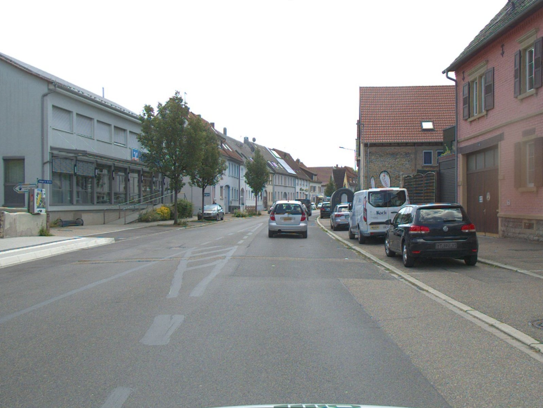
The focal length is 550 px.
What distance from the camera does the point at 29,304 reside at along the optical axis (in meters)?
8.60

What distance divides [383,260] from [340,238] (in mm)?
9680

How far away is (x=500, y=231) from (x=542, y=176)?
4.29 meters

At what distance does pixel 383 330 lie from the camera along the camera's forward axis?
678 centimetres

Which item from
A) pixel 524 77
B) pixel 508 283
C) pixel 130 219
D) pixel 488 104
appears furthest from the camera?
pixel 130 219

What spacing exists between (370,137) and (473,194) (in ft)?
100

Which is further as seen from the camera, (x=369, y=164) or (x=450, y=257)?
(x=369, y=164)

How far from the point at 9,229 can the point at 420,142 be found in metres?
40.0

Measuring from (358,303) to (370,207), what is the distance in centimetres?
1182

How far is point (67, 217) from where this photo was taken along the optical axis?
34831 millimetres

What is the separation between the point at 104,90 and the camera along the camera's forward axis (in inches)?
2452

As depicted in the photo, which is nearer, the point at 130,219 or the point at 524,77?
the point at 524,77

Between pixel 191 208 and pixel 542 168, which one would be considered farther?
pixel 191 208

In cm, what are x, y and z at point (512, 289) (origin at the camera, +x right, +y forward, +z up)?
(427, 958, -144)

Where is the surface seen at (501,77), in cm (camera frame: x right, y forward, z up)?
(883, 2077, 463)

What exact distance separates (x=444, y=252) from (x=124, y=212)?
115 feet

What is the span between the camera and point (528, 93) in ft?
62.2

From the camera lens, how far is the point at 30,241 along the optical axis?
69.8 ft

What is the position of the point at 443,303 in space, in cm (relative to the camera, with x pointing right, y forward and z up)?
(278, 876, -152)

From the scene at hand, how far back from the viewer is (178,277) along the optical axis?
11147mm

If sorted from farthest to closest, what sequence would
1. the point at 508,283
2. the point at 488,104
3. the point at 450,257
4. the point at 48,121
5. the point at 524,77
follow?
the point at 48,121
the point at 488,104
the point at 524,77
the point at 450,257
the point at 508,283

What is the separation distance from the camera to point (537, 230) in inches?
709

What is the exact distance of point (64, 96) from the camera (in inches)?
1351
